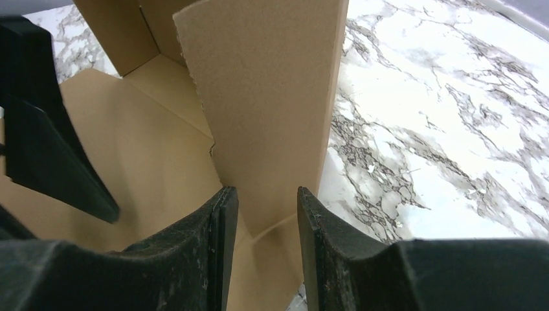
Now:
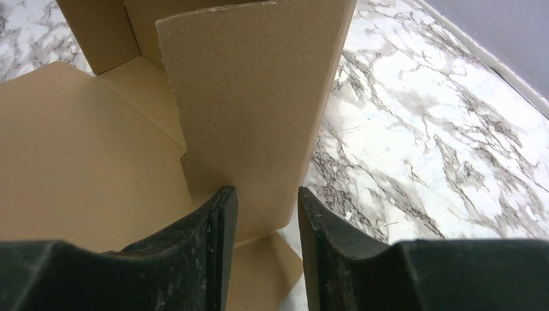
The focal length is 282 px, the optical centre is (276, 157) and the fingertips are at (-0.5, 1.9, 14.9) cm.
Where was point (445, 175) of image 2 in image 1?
[462, 119]
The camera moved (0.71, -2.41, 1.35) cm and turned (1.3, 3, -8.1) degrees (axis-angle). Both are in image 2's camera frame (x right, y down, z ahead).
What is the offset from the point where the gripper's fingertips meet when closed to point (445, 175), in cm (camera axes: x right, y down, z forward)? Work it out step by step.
In image 1: (462, 119)
Lens distortion: small
Without the rotation = (462, 119) rotated by (-1.3, -3, 8.1) degrees = (444, 151)
Shift in y = 151 - 175 = -24 px
Pixels from centre = 151 - 157 = -6 px
Depth = (focal length × move down - pixels from centre × move ahead) / shift = (282 × (-2.41) - (-6) × 1.35) / (-24) = (-679.62 - (-8.1)) / (-24) = -671.52 / (-24) = 28.0 cm
Right of the camera ≈ 17.0 cm
Down from the camera ≈ 1.8 cm
Offset = (right, down, depth) - fingertips = (17.0, 1.8, 28.0) - (-0.5, 1.9, 14.9) = (17.5, -0.1, 13.1) cm
If I closed now, would that point be between the fingertips? no
